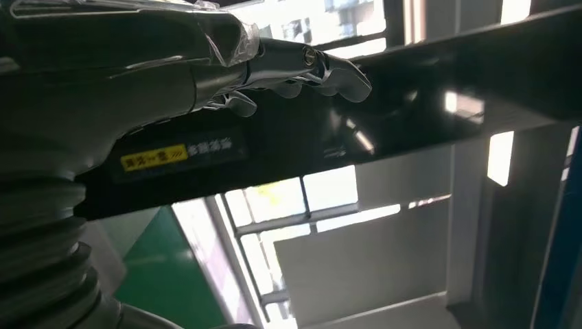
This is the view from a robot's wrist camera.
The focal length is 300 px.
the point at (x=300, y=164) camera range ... 0.434 meters
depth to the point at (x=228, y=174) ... 0.433 meters
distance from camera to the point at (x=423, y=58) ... 0.391 meters
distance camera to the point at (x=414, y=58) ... 0.390 meters
